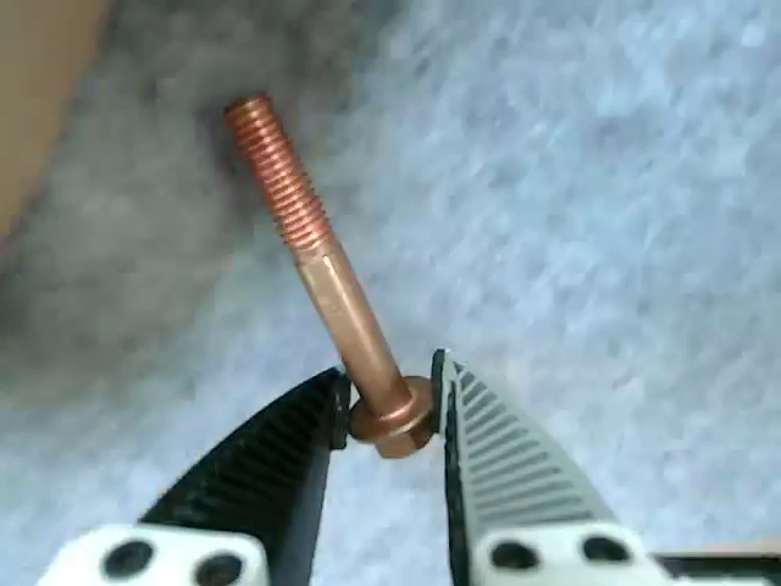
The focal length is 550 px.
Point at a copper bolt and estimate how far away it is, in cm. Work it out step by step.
Location: (331, 275)
Endpoints: (263, 97), (407, 454)
Size in pixels = sqrt((407 - 263)^2 + (454 - 97)^2) = 385 px
Physical size ≈ 7.5 cm
Depth = focal length * physical size / size in pixels = 550 * 7.5 / 385 = 10.7 cm
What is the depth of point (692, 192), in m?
0.115
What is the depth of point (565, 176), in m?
0.109
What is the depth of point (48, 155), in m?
0.096
